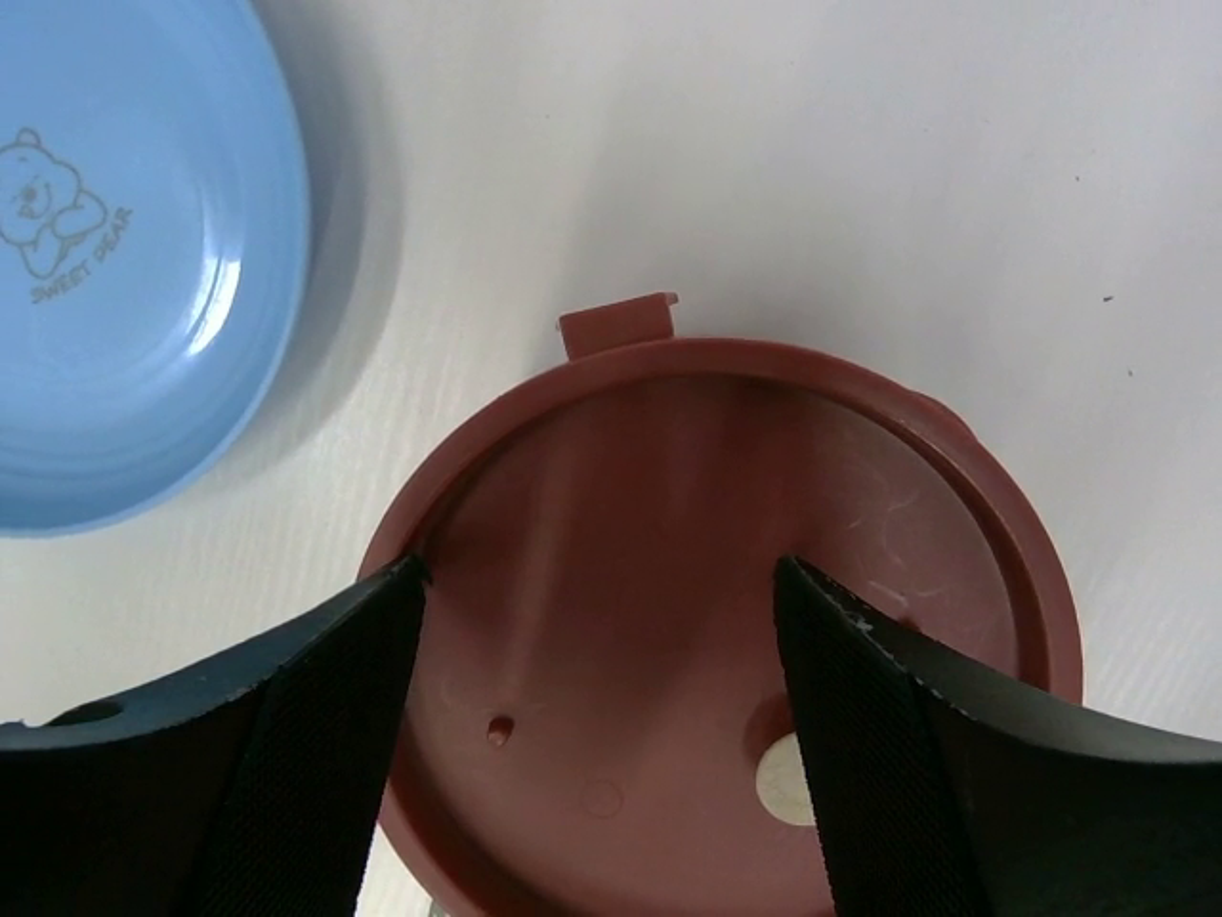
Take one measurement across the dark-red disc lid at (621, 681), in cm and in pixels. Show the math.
True size ≈ 14.9 cm
Edge pixels: (409, 864), (941, 405)
Apparent size = √((941 − 409)² + (864 − 405)²) = 703 px
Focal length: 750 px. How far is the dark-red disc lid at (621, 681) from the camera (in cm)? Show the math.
Depth = focal length × true size ÷ apparent size = 750 × 14.9 ÷ 703 = 15.9 cm
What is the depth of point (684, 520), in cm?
15.6
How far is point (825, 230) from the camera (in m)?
0.220
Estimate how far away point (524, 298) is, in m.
0.229
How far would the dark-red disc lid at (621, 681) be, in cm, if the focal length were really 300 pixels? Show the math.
Depth = focal length × true size ÷ apparent size = 300 × 14.9 ÷ 703 = 6.4 cm
